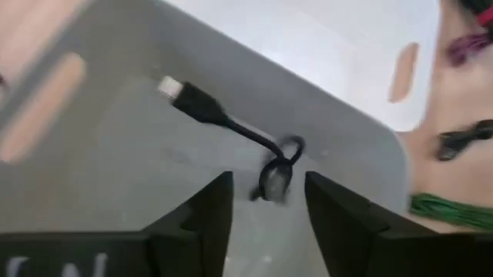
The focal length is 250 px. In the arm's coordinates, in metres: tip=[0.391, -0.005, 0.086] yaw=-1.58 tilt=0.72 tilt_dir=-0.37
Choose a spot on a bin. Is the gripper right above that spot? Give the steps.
Bin: at (124, 157)
Where the gripper would land: (229, 200)
Offset right in the image ≈ -0.076 m
Offset up in the image ≈ 0.027 m
Image right, in the arm's axes = (cos(yaw), sin(yaw)) = (cos(-1.58), sin(-1.58)) = (-0.009, -1.000)
Image up, in the arm's axes = (-sin(yaw), cos(yaw)) = (1.000, -0.009)
Move = offset right × image right + offset up × image up = -0.076 × (-0.009, -1.000) + 0.027 × (1.000, -0.009) = (0.028, 0.076) m
Goal = tip + move = (0.391, -0.005) + (0.028, 0.076) = (0.419, 0.071) m
Distance to move = √(0.028² + 0.076²) = 0.081 m
Lined up (within 0.02 m)? 0.081 ≥ 0.02, so no
